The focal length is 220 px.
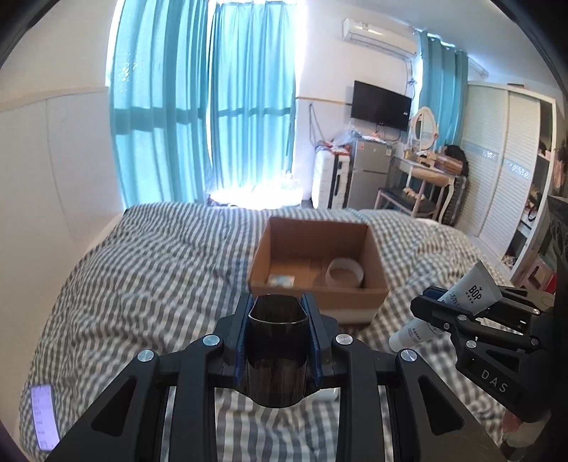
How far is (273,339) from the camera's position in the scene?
3.19 inches

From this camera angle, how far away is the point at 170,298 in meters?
0.348

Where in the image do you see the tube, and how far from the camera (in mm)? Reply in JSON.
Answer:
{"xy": [458, 302], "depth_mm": 116}

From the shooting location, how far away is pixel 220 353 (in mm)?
72

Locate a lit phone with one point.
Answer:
(44, 418)

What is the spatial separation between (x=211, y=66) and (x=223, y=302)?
239.8cm

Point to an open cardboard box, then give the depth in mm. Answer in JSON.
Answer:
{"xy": [316, 274], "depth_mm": 469}

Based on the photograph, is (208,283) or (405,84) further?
(405,84)

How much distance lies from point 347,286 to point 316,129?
2120 millimetres

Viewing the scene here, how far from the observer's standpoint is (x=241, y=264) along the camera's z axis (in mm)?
486

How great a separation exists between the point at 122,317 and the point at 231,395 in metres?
0.219

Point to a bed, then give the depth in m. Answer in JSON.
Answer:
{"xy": [149, 270], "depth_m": 0.385}

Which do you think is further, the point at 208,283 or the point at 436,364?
the point at 208,283

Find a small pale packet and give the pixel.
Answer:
(281, 280)

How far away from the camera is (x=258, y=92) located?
1.924 metres

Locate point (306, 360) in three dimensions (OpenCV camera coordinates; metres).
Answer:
(0.014, 0.052, 0.086)

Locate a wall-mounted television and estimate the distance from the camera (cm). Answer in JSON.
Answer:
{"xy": [382, 106], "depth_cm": 180.6}

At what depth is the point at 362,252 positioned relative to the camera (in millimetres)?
460

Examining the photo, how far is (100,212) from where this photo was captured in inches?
24.71

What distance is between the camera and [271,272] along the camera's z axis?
0.474m

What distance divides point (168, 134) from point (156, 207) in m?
0.831

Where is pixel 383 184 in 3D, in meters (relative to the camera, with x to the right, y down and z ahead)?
(1.109, -0.611, 1.996)

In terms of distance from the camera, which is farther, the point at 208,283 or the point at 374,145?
the point at 374,145
